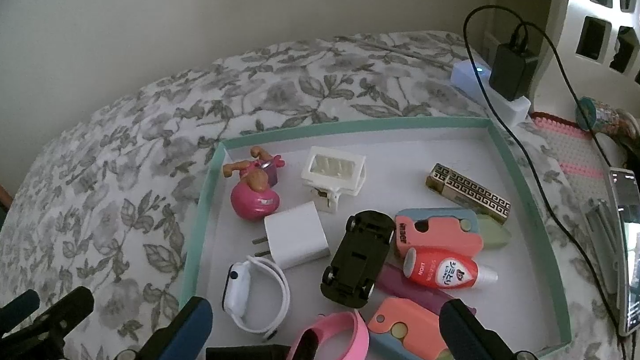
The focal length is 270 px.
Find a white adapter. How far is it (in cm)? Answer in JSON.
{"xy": [295, 238], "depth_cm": 20.2}
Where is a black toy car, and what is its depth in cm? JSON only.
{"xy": [349, 279], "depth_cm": 17.8}
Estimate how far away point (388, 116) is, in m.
0.301
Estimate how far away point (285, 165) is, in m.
0.276
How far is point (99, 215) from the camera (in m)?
0.295
